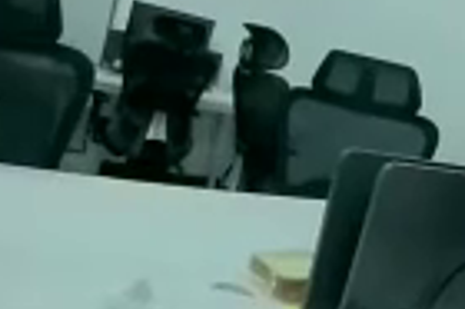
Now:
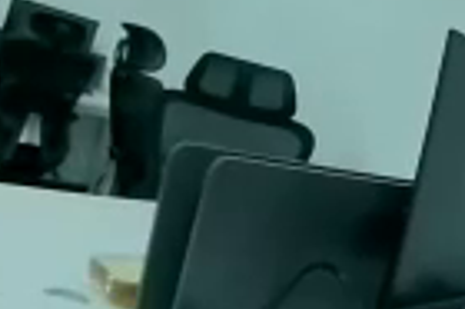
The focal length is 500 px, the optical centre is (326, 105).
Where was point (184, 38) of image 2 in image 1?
[303, 34]
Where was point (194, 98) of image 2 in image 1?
[320, 95]
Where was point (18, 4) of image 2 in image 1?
[138, 8]
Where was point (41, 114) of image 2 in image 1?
[166, 112]
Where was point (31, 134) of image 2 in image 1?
[157, 130]
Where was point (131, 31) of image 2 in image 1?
[253, 31]
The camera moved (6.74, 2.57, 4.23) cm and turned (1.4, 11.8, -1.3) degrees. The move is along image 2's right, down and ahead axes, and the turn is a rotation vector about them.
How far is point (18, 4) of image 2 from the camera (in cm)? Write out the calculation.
Same point in image 1: (138, 8)
Lens distortion: too large to triangulate
Depth by eye ≈ 256.7 cm
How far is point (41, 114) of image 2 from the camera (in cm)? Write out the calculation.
Same point in image 1: (166, 112)
Lens distortion: too large to triangulate
Depth by eye ≈ 240.2 cm
